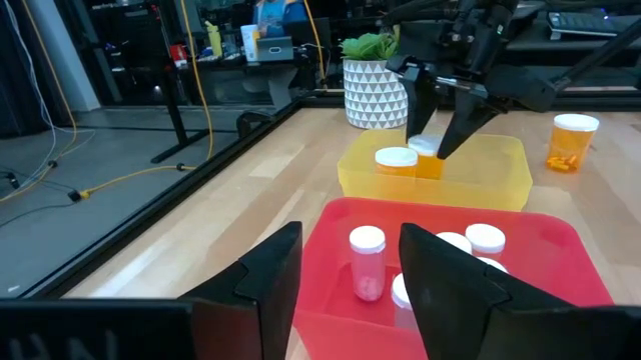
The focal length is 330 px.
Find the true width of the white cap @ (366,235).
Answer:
Looks like 2.6 cm.
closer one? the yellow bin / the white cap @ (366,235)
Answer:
The white cap, it seems.
